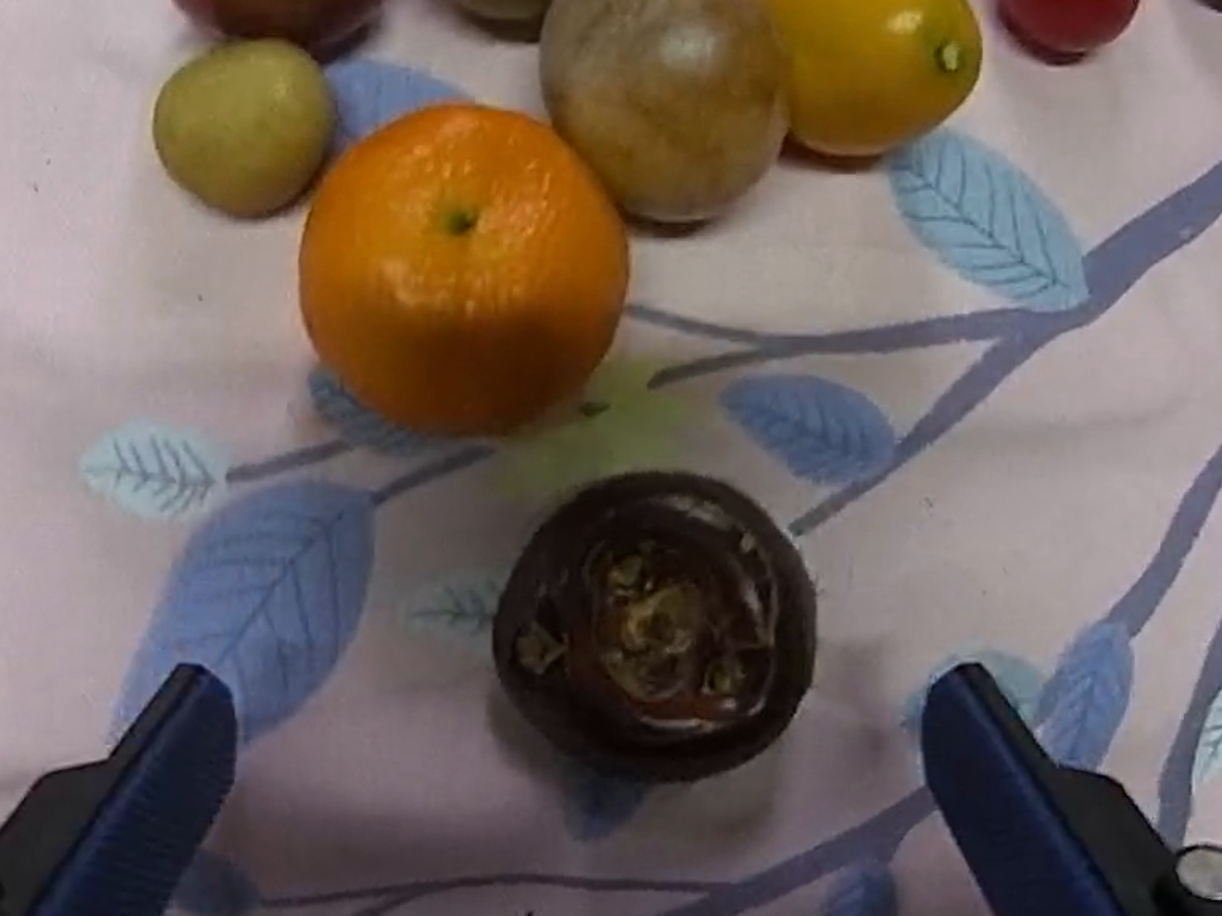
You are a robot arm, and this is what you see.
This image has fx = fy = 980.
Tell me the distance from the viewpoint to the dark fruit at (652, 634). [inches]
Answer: 4.8 inches or so.
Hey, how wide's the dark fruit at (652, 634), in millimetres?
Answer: That'd be about 42 millimetres.
